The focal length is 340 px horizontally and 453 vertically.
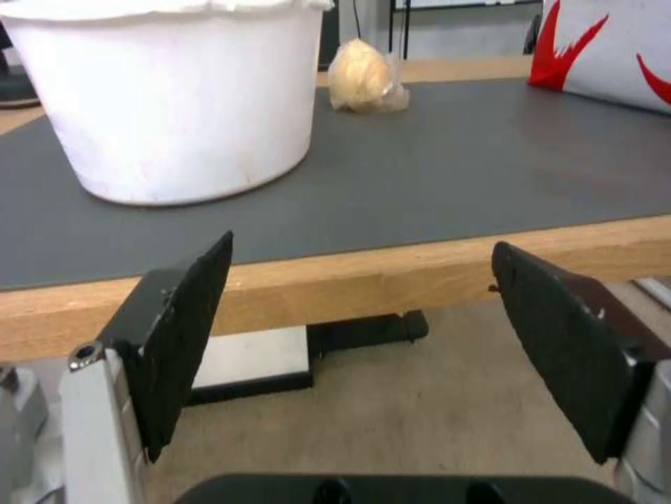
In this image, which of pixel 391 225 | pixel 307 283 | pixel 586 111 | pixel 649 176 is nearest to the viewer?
pixel 307 283

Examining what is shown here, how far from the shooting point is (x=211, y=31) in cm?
18.1

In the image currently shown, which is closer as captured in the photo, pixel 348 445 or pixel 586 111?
pixel 586 111

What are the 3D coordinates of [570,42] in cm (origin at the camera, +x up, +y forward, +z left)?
(20.2, 43.2, -30.5)

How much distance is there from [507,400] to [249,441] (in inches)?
32.81

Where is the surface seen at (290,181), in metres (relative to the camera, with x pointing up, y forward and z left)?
(0.040, 0.260, 0.033)

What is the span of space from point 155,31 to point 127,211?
3.88 inches

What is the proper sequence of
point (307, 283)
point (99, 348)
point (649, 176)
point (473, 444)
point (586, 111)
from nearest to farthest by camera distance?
1. point (99, 348)
2. point (307, 283)
3. point (649, 176)
4. point (586, 111)
5. point (473, 444)

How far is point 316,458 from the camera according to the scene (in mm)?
985

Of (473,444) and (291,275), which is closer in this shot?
(291,275)

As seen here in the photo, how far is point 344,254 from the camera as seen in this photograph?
18.9 cm

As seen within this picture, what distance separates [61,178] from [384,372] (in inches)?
41.98

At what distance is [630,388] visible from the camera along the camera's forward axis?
0.242ft

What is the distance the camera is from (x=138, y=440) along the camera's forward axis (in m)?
0.08

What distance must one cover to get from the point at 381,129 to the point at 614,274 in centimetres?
22.2

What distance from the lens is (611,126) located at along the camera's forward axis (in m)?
0.35

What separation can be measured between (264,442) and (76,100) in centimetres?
96.7

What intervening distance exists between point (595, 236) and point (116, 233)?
290mm

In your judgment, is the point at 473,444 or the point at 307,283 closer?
the point at 307,283

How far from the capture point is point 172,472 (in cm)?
96.3

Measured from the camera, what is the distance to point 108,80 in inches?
7.16

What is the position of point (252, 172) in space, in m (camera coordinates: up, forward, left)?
(0.041, 0.234, 0.055)

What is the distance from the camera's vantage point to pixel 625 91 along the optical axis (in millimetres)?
393
